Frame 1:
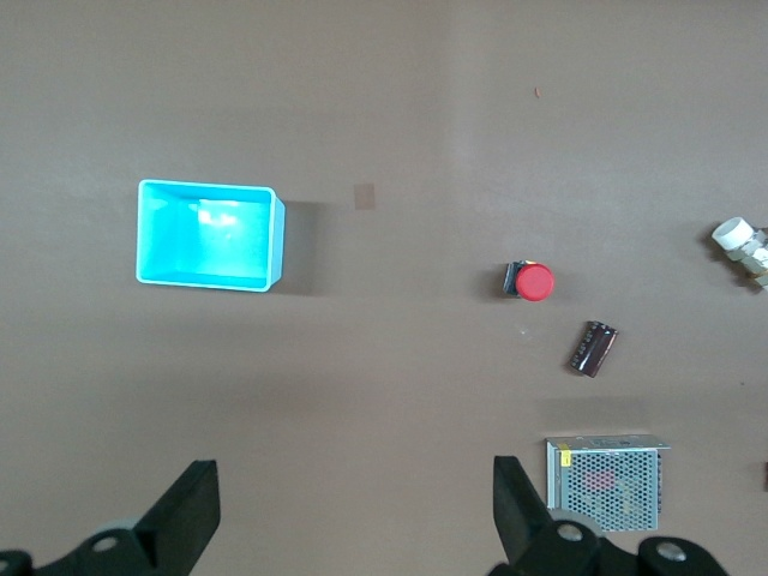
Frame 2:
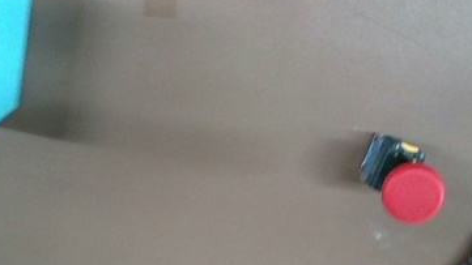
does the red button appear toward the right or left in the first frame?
Right
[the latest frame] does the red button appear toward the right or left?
Right
